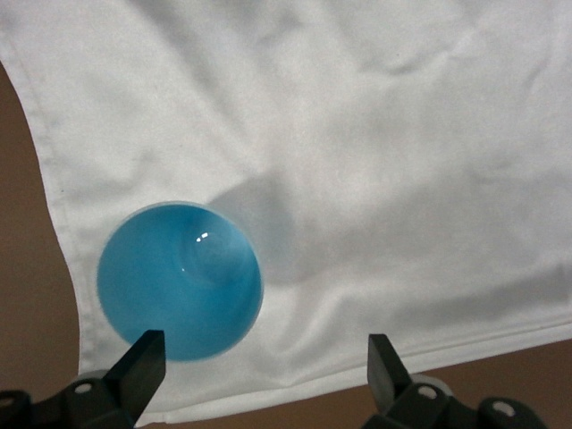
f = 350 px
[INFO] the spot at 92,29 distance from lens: 9 in
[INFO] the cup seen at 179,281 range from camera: 9 in
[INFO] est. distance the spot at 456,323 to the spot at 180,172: 9 in
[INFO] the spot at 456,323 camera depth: 10 in
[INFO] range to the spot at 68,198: 9 in
